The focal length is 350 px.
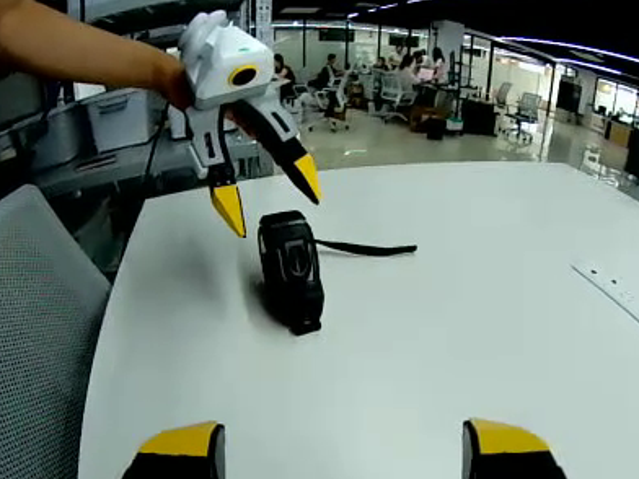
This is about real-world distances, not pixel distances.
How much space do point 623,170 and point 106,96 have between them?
5.794m

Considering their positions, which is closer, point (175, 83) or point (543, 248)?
point (175, 83)

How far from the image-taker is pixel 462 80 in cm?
516.4

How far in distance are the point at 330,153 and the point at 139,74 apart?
336.1 centimetres

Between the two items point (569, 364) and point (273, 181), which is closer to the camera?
point (569, 364)

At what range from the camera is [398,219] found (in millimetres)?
499

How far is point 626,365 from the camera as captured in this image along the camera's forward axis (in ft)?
0.732

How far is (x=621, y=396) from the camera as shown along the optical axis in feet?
0.639

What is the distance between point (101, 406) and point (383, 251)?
343mm

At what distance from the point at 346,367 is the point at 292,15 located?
6.571 meters

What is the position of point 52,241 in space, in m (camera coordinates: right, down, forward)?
(-0.295, -0.003, 0.297)

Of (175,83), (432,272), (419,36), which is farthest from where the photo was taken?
(419,36)

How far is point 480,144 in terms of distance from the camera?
4200 millimetres

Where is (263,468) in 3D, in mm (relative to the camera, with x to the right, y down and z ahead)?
(-40, 147, 186)

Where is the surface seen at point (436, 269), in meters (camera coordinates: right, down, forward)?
(0.134, 0.034, 0.382)

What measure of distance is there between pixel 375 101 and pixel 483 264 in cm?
544.4

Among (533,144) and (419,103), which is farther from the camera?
(419,103)

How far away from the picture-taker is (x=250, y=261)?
0.405 meters

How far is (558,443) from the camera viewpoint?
0.576 feet

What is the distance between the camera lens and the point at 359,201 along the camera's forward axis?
560mm

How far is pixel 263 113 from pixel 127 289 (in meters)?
0.250

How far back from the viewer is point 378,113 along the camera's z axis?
524.6 cm

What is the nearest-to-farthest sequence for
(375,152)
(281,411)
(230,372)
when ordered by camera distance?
(281,411), (230,372), (375,152)
